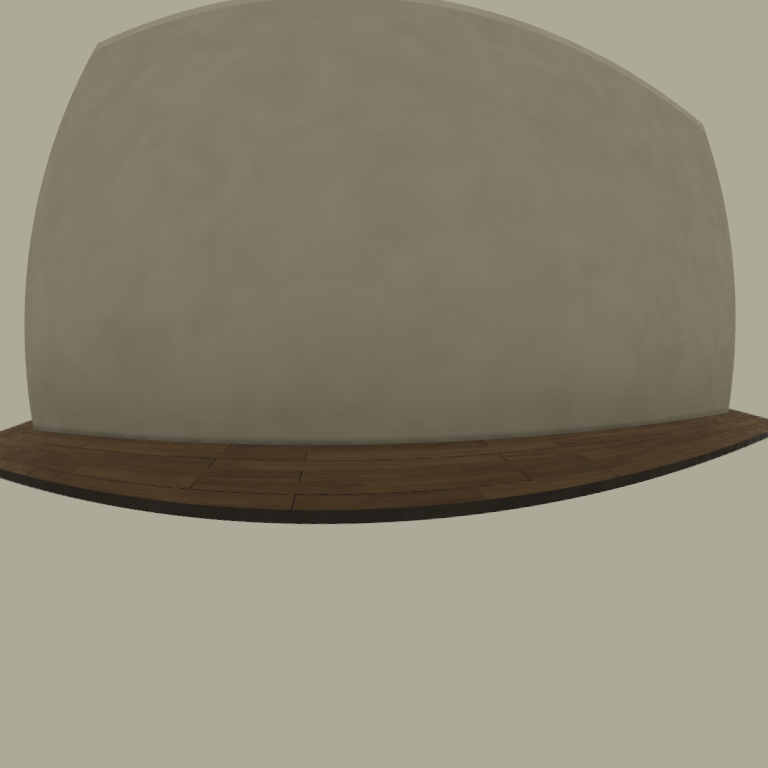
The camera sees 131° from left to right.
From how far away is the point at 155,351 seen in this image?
53.03 inches

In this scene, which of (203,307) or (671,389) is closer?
(203,307)

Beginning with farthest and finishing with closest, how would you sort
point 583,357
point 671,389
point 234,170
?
point 671,389
point 583,357
point 234,170

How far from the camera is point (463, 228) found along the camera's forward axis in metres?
1.438

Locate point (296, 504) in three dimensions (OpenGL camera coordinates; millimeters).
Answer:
(-263, -362, -946)

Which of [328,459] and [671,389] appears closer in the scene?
[328,459]

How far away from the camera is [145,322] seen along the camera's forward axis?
1319mm

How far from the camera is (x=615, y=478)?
1.052m

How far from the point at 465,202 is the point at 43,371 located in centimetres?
252.2

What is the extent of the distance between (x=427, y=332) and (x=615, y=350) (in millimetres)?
1163

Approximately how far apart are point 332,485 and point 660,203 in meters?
2.690

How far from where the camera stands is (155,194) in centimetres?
122.3

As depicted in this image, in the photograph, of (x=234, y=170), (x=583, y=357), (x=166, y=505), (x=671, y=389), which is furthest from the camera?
(x=671, y=389)

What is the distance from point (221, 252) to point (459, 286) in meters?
1.104

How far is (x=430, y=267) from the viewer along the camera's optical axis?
1.449 meters

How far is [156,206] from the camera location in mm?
1236

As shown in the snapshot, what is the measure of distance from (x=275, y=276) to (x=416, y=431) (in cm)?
95.1

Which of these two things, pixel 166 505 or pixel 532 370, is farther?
pixel 532 370

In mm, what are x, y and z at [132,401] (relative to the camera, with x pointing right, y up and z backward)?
(-1263, -88, -1362)

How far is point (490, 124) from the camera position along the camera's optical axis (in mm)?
1365

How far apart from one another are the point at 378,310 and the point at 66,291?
175.0 cm

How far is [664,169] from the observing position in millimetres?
1517

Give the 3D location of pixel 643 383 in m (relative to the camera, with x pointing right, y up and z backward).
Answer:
(1.651, 0.003, -1.700)
